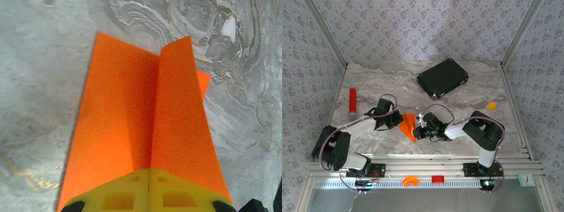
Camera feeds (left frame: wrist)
1. From the camera's viewpoint, is the surface at (177, 0) closer in than the surface at (240, 85)? Answer yes or no.
yes
2. How far does the camera sit from the paper at (131, 119)?
I'd estimate 120 millimeters.
3. how far away is the surface at (251, 8) from the camera in this shot
Approximately 171 millimeters.
